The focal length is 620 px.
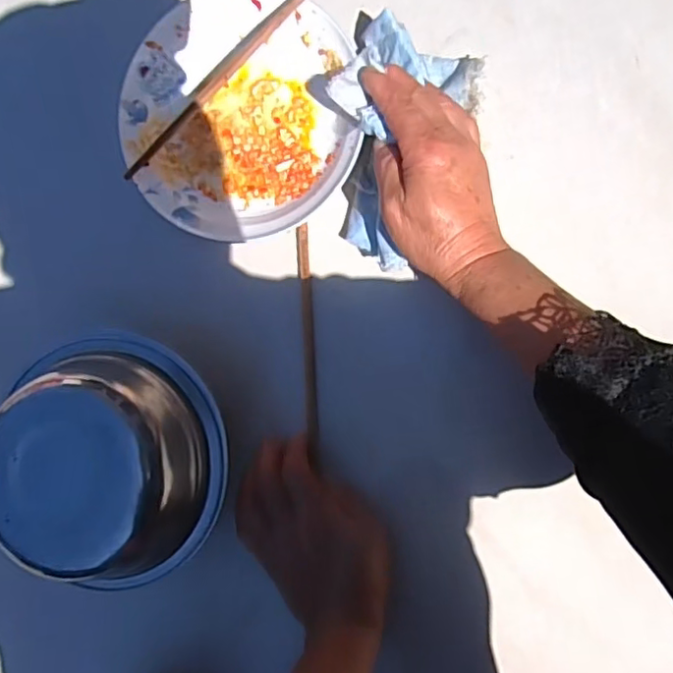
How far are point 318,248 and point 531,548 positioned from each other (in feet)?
0.85

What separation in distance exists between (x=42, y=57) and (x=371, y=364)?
365 millimetres

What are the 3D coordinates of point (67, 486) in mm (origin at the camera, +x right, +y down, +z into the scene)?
(-161, 89, 381)

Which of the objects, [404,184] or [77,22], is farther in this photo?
[77,22]

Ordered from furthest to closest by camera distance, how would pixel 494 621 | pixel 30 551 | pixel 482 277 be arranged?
pixel 494 621 → pixel 30 551 → pixel 482 277

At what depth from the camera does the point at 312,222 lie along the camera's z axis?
1.459ft

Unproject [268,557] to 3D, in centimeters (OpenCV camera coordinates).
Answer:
(-4.5, 14.9, 42.6)

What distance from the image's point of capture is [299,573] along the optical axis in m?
0.42

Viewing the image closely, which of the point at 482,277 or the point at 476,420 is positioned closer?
the point at 482,277

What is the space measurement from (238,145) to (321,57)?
3.42 inches

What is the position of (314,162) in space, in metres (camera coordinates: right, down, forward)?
(-0.015, -0.124, 0.434)

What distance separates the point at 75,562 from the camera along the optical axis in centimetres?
38.5

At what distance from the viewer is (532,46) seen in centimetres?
40.8

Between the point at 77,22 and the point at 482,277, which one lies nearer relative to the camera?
the point at 482,277

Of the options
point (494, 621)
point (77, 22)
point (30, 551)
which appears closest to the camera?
point (30, 551)

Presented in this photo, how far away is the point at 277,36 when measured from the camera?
42.9 cm

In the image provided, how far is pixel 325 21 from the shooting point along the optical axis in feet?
1.33

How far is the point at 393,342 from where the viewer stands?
1.447 feet

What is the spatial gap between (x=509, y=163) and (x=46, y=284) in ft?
1.23

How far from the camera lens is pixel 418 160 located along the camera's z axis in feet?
1.18

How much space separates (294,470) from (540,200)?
0.25 meters

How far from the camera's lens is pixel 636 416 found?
0.28m

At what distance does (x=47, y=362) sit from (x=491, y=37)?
1.269 ft
